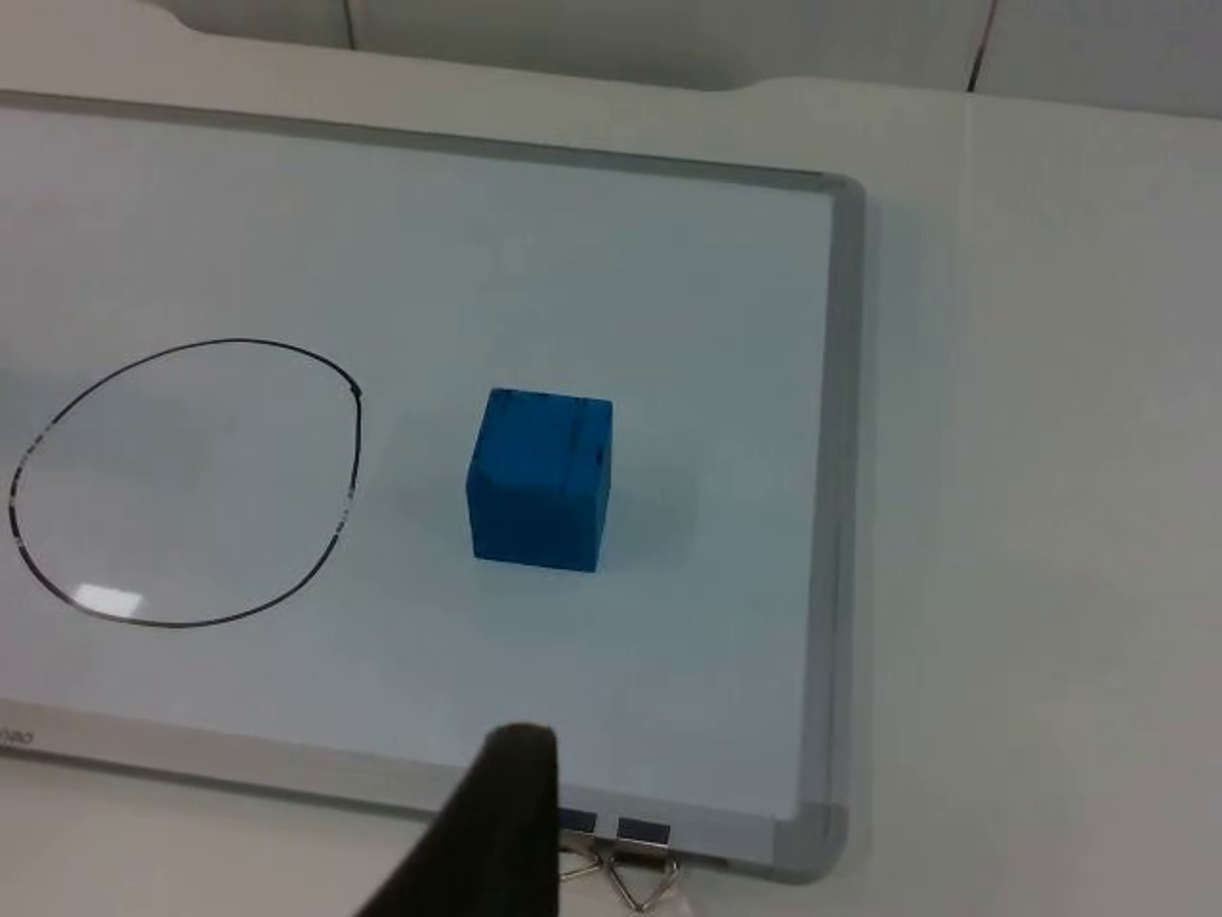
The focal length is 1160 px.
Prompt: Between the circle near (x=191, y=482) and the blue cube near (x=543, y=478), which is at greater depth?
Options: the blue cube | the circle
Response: the circle

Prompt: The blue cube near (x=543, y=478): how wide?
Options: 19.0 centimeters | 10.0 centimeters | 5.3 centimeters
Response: 5.3 centimeters

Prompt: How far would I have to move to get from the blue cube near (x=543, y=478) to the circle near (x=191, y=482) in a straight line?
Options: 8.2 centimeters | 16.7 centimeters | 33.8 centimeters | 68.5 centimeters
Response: 16.7 centimeters

